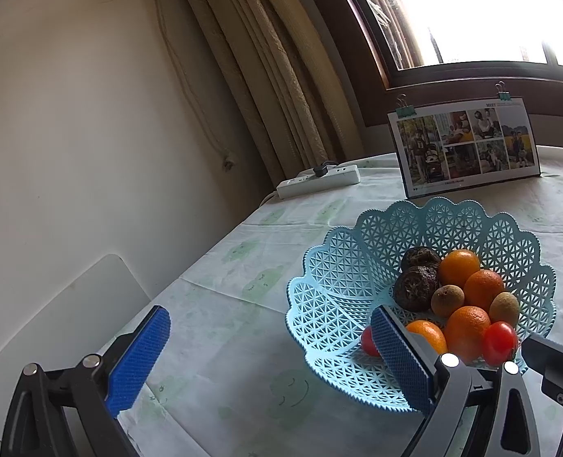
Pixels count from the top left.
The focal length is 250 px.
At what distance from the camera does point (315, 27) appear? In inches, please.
26
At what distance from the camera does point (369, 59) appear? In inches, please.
26
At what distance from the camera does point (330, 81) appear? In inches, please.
28
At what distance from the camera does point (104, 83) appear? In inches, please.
20
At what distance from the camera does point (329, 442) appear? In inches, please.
5
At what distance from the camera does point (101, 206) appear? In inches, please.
21
